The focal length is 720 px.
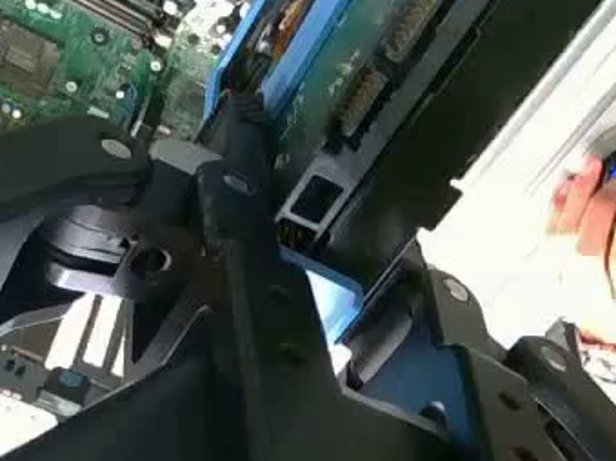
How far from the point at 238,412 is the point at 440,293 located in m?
0.058

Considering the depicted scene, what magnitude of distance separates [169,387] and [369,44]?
63 millimetres

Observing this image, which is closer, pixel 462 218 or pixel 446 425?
pixel 446 425

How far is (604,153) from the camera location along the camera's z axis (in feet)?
1.652

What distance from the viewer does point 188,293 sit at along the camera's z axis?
0.347 ft

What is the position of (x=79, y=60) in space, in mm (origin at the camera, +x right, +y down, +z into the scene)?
(-145, -108, 446)

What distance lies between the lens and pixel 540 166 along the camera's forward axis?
0.521 meters

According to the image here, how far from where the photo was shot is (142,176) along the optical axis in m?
0.107

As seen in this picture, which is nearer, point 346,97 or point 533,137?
point 346,97

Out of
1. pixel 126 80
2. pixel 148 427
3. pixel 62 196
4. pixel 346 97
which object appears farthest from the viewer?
pixel 126 80

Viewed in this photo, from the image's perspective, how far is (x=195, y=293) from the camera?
3.98 inches

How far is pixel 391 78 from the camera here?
11.0 cm

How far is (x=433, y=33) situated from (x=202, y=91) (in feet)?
1.213

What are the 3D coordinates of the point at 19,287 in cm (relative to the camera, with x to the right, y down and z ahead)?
(-4.3, 0.9, 10.5)

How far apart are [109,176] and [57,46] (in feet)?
1.232

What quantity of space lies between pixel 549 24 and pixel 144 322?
0.076 meters

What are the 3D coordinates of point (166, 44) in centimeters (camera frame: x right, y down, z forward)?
(-8.5, -11.1, 42.3)

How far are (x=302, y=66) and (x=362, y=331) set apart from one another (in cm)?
4.9

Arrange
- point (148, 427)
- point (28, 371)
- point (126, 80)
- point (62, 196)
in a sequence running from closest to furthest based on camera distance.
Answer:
point (148, 427)
point (62, 196)
point (28, 371)
point (126, 80)

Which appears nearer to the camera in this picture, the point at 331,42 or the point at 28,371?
the point at 331,42

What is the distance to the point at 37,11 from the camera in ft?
1.400

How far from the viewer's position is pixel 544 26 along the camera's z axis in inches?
4.07

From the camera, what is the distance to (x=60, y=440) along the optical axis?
65 mm
